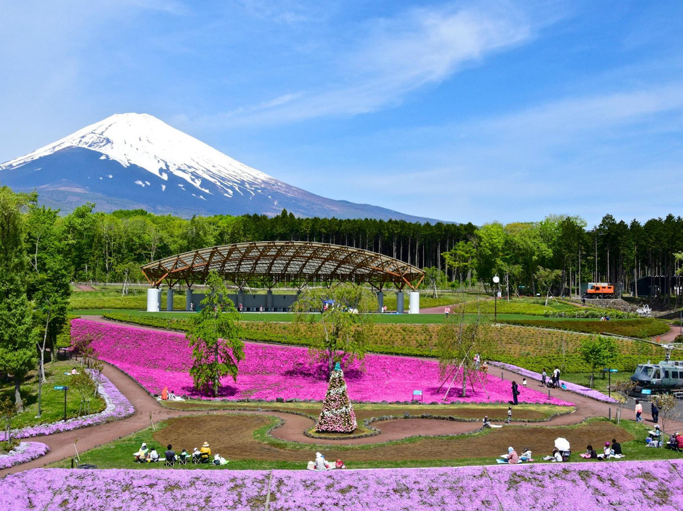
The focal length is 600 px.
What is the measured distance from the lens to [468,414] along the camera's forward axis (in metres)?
33.3

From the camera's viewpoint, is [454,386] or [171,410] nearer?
[171,410]

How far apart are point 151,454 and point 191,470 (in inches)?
103

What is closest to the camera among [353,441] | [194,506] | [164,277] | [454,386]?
[194,506]

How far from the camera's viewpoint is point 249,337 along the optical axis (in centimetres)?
5245

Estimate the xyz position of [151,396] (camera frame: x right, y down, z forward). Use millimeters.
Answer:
(-12019, 8929, 37700)

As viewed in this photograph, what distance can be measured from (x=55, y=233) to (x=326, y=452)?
35.5 meters

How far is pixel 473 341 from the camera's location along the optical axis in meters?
39.1

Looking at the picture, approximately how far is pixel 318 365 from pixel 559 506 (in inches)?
1077

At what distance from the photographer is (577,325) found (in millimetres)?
60954

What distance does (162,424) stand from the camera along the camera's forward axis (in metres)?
30.5

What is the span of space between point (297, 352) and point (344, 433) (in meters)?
20.8

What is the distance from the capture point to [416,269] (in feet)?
233

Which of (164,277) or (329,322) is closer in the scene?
(329,322)

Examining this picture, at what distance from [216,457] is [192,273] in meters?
49.8

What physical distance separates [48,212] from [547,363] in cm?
4502

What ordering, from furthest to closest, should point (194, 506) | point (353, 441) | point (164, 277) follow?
point (164, 277) > point (353, 441) > point (194, 506)

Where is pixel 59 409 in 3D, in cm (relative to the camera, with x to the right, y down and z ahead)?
(-1667, 911, 3523)

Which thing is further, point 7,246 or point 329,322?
point 329,322

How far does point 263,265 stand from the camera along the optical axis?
7549cm

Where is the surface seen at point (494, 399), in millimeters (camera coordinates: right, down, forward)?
(9611, 9090, 37654)

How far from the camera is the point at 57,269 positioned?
46950mm

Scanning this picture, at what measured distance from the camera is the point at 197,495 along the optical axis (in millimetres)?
20521
